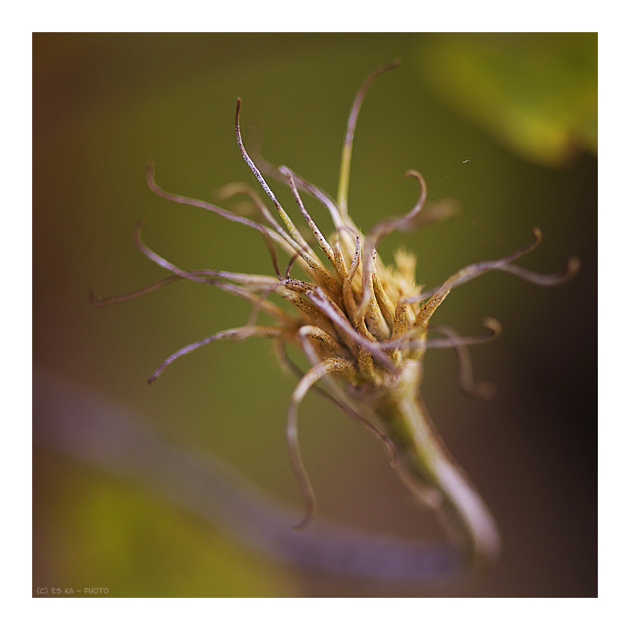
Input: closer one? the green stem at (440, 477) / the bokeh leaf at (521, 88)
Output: green stem
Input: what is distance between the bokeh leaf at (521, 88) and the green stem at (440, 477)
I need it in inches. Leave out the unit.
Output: 1.9
